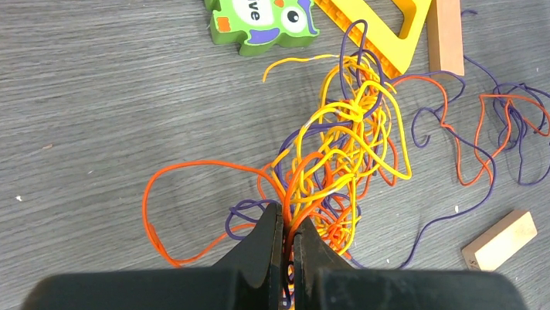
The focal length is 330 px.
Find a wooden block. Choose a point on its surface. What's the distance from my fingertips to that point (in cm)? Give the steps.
Where the fingertips would meet: pixel (289, 219), depth ≈ 14.9 cm
Wooden block: pixel (507, 236), depth ≈ 28.6 cm
Ahead = object depth − fingertip depth = 28.6 − 14.9 = 13.7 cm
Right of the fingertips ≈ 18.5 cm
Down from the fingertips ≈ 3.3 cm
Distance = √(ahead² + right² + down²) = √(13.7² + 18.5² + 3.3²) = 23.3 cm
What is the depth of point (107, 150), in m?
0.20
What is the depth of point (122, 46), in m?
0.20
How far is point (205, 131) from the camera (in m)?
0.21
